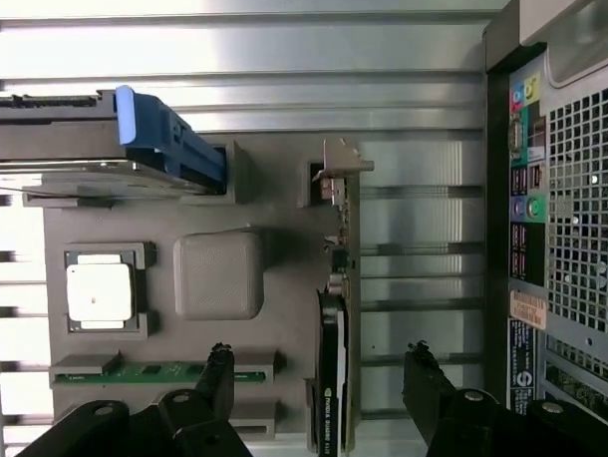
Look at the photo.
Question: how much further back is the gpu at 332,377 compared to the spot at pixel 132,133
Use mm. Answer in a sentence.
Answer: It's 88 millimetres deeper.

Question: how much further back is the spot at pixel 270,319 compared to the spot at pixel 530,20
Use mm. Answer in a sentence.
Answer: It's 64 millimetres deeper.

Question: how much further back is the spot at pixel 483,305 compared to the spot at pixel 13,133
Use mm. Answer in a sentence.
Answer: It's 147 millimetres deeper.

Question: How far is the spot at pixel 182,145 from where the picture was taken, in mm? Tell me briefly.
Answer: Maybe 153 millimetres.

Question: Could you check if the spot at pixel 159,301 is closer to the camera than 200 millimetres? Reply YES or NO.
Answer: NO.

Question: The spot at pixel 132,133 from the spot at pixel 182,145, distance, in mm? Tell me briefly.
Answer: Close to 44 millimetres.

